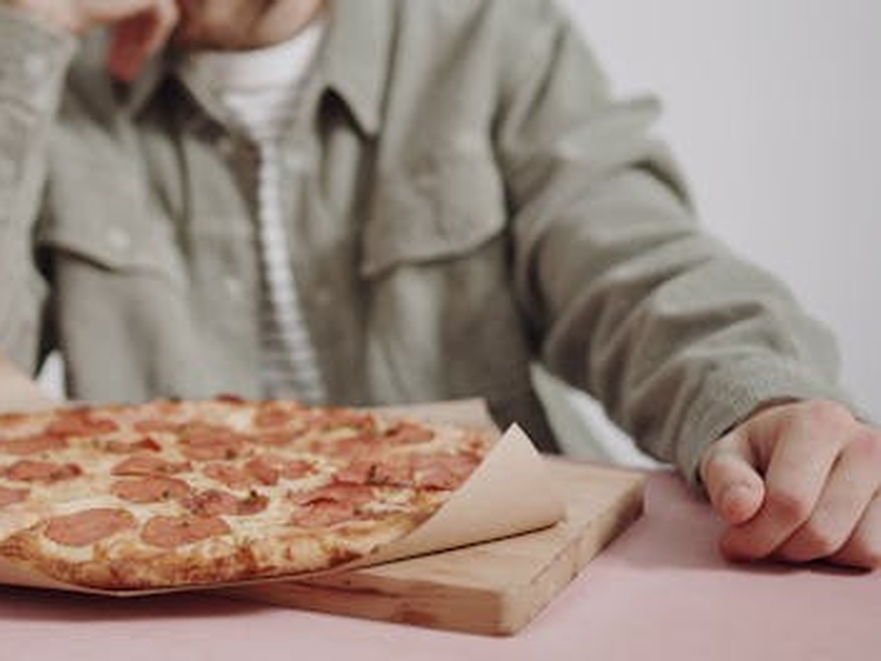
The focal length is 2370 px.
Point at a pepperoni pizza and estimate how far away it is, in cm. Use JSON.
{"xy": [191, 489], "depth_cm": 125.9}
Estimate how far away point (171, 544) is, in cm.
115.7
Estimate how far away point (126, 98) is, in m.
1.907
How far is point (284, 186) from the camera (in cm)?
186.0
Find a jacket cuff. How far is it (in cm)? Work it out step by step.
Position in the image: (742, 401)
Edges: (677, 449), (812, 374)
Apparent size = sqrt((812 - 677)^2 + (449 - 374)^2) = 154 px
Real size ≈ 8.9 cm
Distance from the camera = focal length * real size / apparent size = 2370 * 8.9 / 154 = 137.0 cm
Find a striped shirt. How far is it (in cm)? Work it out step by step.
Position in the image: (266, 126)
Edges: (256, 51), (291, 396)
Apparent size = sqrt((291 - 256)^2 + (396 - 51)^2) = 347 px
Real size ≈ 27.5 cm
Distance from the camera = focal length * real size / apparent size = 2370 * 27.5 / 347 = 187.8 cm
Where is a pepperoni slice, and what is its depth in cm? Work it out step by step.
Position in the image: (88, 527)
Edges: (43, 534), (136, 519)
Apparent size = sqrt((136 - 43)^2 + (534 - 519)^2) = 94 px
Real size ≈ 4.7 cm
Distance from the camera = focal length * real size / apparent size = 2370 * 4.7 / 94 = 118.5 cm
